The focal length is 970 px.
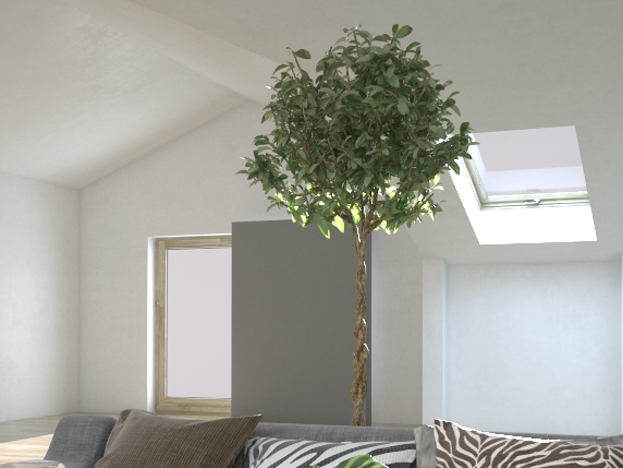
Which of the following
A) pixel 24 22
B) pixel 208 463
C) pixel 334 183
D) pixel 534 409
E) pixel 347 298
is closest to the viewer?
pixel 208 463

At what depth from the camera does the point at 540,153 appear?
822cm

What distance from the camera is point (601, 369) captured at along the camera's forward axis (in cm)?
888

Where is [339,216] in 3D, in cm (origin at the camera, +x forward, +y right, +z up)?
(357, 10, 6)

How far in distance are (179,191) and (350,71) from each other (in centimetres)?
515

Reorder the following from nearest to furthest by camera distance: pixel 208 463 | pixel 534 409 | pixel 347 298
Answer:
pixel 208 463 < pixel 534 409 < pixel 347 298

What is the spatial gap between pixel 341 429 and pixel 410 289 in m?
7.67

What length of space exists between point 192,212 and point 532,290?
434cm

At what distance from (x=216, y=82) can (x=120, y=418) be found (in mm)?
7846

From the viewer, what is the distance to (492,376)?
9235mm

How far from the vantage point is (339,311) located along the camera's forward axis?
10.4 m

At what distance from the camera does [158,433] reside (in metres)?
2.89

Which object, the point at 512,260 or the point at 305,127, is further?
the point at 512,260

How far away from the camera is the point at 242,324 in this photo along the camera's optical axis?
1085 cm

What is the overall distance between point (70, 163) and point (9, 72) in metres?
2.49

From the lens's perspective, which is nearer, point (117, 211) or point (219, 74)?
point (219, 74)

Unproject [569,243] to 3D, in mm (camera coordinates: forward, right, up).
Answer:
(8765, 2329, -93)

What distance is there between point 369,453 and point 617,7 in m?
4.20

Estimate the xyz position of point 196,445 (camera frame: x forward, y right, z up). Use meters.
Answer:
(2.82, -0.34, -0.63)

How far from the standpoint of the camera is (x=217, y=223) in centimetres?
1145

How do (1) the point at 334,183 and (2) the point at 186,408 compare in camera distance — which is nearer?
(1) the point at 334,183

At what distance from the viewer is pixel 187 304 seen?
38.5 feet

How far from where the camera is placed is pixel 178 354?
11.7 meters
